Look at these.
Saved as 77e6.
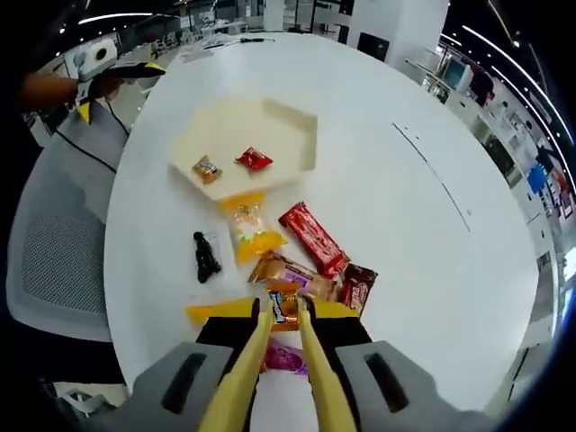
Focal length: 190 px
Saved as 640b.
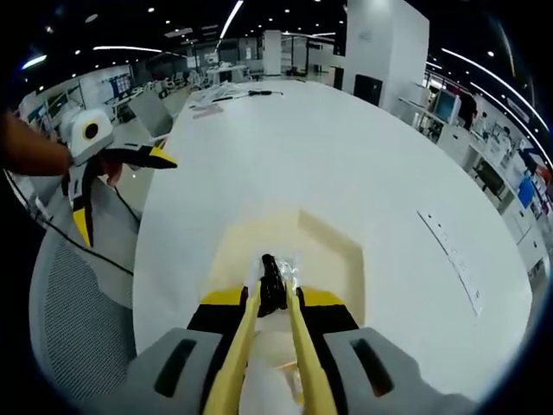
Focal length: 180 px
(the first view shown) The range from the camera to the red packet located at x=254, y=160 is 236 millimetres.
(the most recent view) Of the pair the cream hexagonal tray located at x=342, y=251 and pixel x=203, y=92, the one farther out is pixel x=203, y=92.
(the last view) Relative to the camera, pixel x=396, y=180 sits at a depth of 394 millimetres.
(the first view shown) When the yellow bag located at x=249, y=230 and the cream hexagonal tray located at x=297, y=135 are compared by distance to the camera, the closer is the yellow bag.
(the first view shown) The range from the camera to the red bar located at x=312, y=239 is 191 millimetres.
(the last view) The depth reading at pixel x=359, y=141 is 528 millimetres.
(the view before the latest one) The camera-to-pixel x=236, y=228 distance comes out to 189 millimetres.
